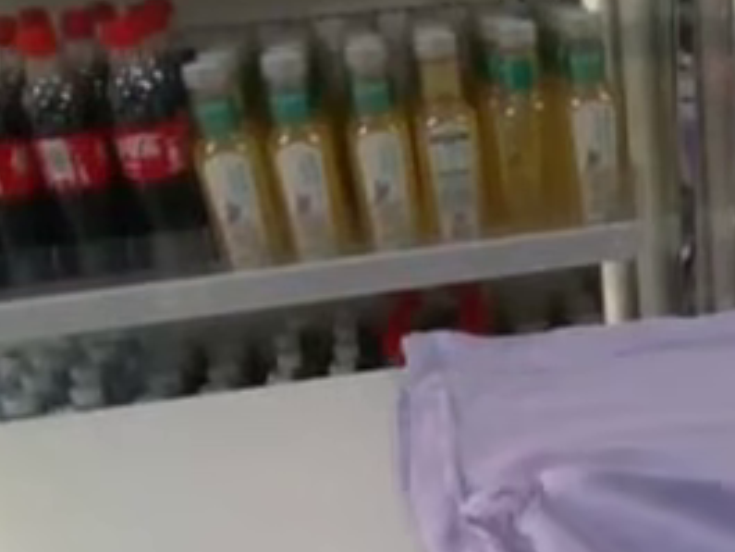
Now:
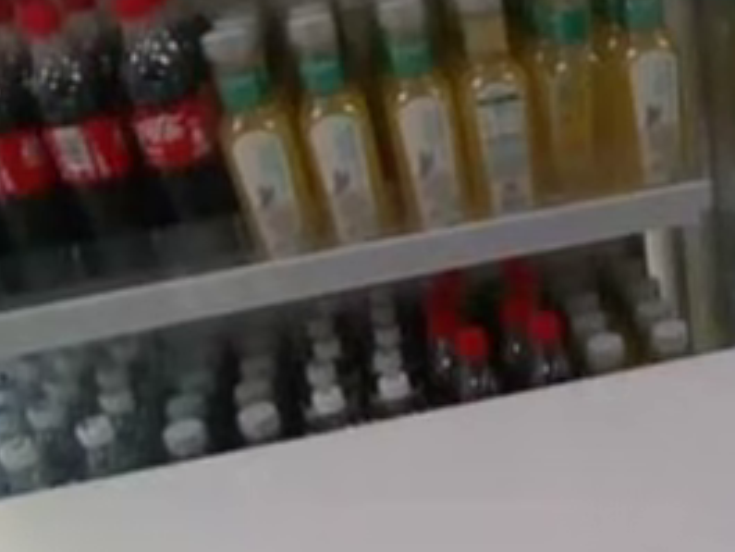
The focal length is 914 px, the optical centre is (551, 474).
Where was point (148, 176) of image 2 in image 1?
[125, 187]
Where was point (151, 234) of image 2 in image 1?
[126, 241]
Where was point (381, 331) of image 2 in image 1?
[340, 347]
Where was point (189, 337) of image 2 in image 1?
[162, 341]
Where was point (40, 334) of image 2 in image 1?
[21, 325]
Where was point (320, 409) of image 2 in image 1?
hidden
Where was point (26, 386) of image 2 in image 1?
[4, 379]
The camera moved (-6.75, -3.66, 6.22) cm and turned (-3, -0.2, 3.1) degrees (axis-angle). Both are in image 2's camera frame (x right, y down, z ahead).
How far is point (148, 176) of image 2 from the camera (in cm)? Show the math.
In image 1: (125, 187)
Lens distortion: small
Corrected for the turn = (125, 187) rotated by (3, 0.2, -3.1) degrees = (105, 158)
Parallax in x = 105 − 148 = -43 px
Pixels from centre = 105 − 551 = -446 px
Depth = (focal length × move right − pixels from centre × move ahead) ÷ parallax = (914 × (-6.75) − (-446) × 6.22) ÷ (-43) = (-6169.5 − (-2774.12)) ÷ (-43) = -3395.38 ÷ (-43) = 79.0 cm
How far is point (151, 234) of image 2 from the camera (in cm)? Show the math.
In image 1: (126, 241)
Lens distortion: small
Corrected for the turn = (126, 241) rotated by (3, 0.2, -3.1) degrees = (110, 213)
Parallax in x = 110 − 151 = -41 px
Pixels from centre = 110 − 551 = -441 px
Depth = (focal length × move right − pixels from centre × move ahead) ÷ parallax = (914 × (-6.75) − (-441) × 6.22) ÷ (-41) = (-6169.5 − (-2743.02)) ÷ (-41) = -3426.48 ÷ (-41) = 83.6 cm
